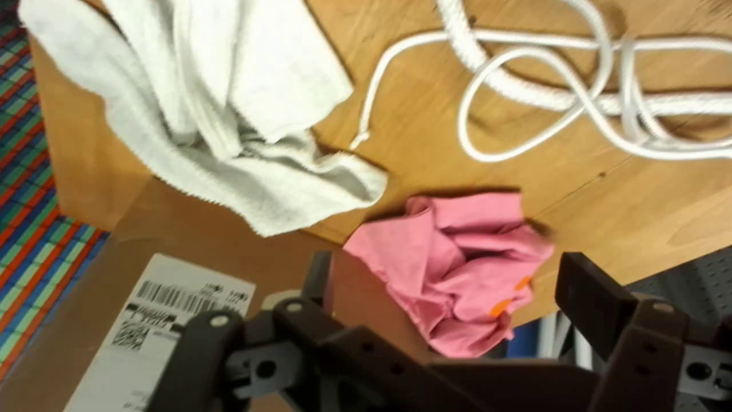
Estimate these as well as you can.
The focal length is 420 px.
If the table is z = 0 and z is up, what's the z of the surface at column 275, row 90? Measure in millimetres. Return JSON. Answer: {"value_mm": 25}
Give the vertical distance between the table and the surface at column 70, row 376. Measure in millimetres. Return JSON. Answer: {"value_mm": 212}
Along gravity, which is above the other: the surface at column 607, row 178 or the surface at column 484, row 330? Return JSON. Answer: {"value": "surface at column 484, row 330"}
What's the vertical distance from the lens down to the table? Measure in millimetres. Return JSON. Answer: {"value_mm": 259}
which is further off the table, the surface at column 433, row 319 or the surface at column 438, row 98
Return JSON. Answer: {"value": "surface at column 433, row 319"}
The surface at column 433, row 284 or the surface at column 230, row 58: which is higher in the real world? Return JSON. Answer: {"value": "surface at column 433, row 284"}
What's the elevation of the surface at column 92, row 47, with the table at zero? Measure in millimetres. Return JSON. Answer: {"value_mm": 27}
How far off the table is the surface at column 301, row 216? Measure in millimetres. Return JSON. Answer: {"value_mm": 57}
